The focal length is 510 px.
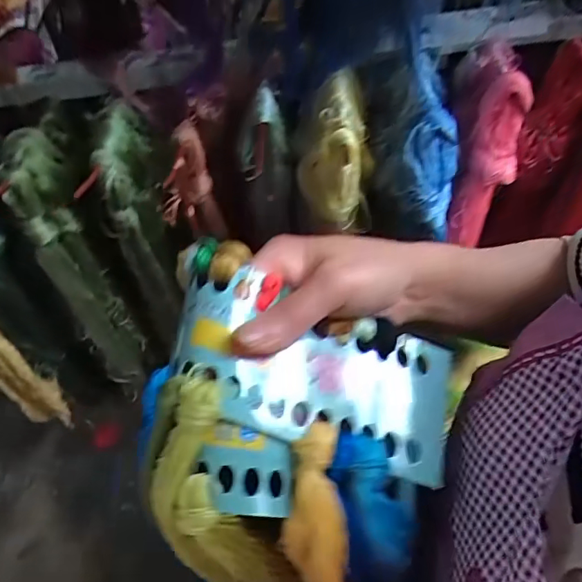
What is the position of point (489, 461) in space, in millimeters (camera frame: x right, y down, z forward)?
(107, 92, 272)

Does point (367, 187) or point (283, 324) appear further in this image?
point (367, 187)

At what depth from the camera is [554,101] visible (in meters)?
0.647

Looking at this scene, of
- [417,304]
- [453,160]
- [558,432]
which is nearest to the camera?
[558,432]

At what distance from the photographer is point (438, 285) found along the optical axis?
0.326m

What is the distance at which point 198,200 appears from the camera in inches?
25.40

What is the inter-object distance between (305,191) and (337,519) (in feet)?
1.599

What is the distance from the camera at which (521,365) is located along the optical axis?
0.284 m

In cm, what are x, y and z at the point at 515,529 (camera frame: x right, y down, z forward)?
(10.9, 11.5, 24.5)

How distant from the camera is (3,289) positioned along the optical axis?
27.48 inches

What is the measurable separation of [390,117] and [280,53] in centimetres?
16.3

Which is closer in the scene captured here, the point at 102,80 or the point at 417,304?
the point at 417,304

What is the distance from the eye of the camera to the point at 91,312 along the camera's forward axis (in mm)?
791

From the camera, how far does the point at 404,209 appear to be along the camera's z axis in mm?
620

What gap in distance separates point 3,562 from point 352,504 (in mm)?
1312

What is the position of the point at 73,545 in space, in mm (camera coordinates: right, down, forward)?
(-531, 621, 1239)

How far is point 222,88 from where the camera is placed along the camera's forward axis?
614 millimetres

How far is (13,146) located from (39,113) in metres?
0.074

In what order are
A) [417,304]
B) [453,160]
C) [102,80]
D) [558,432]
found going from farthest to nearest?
[102,80] > [453,160] > [417,304] > [558,432]

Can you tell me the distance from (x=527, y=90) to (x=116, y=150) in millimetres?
491

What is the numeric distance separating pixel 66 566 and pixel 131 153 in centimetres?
108.4

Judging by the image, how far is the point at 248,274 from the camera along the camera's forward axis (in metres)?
0.283

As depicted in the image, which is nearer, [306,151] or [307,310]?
[307,310]
